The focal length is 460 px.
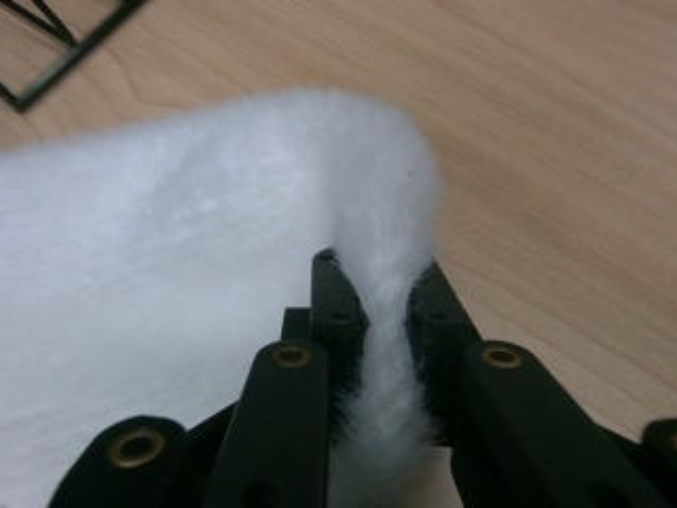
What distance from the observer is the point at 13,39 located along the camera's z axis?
0.19 m

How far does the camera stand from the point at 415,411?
82 millimetres

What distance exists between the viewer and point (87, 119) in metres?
0.17

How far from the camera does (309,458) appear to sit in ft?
0.17

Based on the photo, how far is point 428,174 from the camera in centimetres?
15.5

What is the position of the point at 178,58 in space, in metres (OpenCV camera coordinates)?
(-0.064, -0.079, 0.183)

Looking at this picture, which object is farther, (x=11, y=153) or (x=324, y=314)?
(x=11, y=153)

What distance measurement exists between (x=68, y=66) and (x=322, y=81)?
103mm

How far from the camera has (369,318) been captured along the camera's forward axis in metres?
0.09

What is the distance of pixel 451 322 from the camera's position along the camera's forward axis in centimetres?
8.0

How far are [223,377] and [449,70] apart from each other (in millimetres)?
139

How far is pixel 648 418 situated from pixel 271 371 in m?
0.12

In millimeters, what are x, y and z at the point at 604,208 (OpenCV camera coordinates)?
(90, -15, 157)

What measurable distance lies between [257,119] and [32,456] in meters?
0.12

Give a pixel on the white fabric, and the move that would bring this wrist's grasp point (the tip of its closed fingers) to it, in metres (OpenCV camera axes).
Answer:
(147, 278), offset (-0.069, 0.001, 0.034)

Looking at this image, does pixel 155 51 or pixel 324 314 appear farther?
pixel 155 51

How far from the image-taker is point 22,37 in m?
0.19
